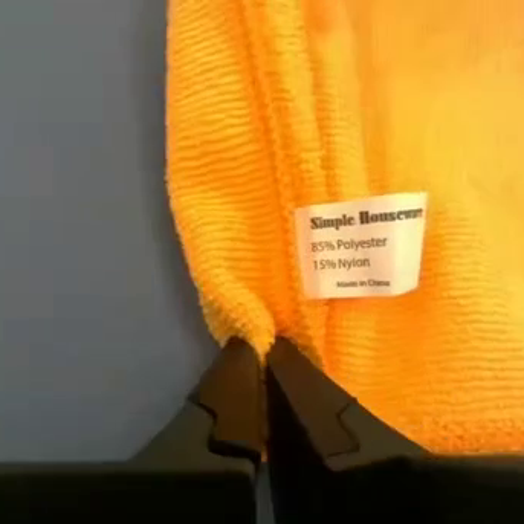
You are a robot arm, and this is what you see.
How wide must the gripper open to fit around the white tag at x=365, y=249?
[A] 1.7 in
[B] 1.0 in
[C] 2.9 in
[B] 1.0 in
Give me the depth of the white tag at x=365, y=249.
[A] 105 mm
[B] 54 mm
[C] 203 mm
[A] 105 mm
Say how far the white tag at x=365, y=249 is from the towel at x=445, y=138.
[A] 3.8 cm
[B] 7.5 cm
[A] 3.8 cm
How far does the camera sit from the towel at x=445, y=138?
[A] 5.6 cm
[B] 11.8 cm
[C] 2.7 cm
[B] 11.8 cm
